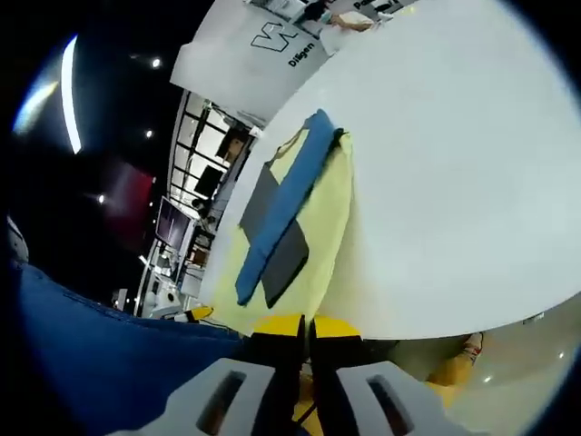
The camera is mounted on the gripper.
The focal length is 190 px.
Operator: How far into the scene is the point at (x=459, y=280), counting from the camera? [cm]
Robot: 7.5
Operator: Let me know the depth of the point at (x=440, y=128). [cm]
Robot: 11.7
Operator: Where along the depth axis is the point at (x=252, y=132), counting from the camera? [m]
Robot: 1.155
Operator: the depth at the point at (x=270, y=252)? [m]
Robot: 0.244
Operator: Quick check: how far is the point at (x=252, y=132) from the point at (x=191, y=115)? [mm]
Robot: 3408
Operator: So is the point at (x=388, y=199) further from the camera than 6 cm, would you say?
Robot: Yes
